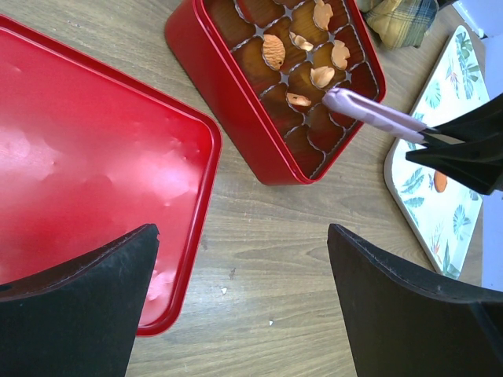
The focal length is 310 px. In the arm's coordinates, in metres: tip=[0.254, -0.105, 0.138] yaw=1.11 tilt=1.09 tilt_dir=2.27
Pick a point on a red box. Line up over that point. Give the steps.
Red box: at (205, 31)
Spot straight below the gripper: (153, 225)
Offset right in the image: about 0.015 m
Offset up in the image: about 0.140 m
Image right, in the arm's axes = (cos(yaw), sin(yaw)) = (cos(1.11), sin(1.11)) = (0.445, 0.896)
Image up, in the arm's axes = (-sin(yaw), cos(yaw)) = (-0.896, 0.445)
Move = offset right * image right + offset up * image up = 0.015 * (0.445, 0.896) + 0.140 * (-0.896, 0.445) = (-0.119, 0.076) m
Goal = tip + move = (0.254, -0.105) + (-0.119, 0.076) = (0.135, -0.029) m
Distance to move = sqrt((-0.119)^2 + 0.076^2) = 0.141 m
Lined up before moving (within 0.02 m)? 0.141 >= 0.02, so no
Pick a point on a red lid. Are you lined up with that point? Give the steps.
Red lid: at (105, 156)
Spot straight below the gripper: (153, 225)
Offset right in the image: about -0.038 m
Offset up in the image: about 0.052 m
Image right, in the arm's axes = (cos(yaw), sin(yaw)) = (cos(1.11), sin(1.11)) = (0.445, 0.896)
Image up, in the arm's axes = (-sin(yaw), cos(yaw)) = (-0.896, 0.445)
Move = offset right * image right + offset up * image up = -0.038 * (0.445, 0.896) + 0.052 * (-0.896, 0.445) = (-0.064, -0.011) m
Goal = tip + move = (0.254, -0.105) + (-0.064, -0.011) = (0.190, -0.116) m
Distance to move = sqrt((-0.064)^2 + (-0.011)^2) = 0.065 m
Lined up (within 0.02 m)? 0.065 >= 0.02, so no
